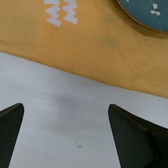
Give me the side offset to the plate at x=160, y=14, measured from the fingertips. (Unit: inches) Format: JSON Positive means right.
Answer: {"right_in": 6}
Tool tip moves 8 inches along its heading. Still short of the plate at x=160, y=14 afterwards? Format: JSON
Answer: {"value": false}
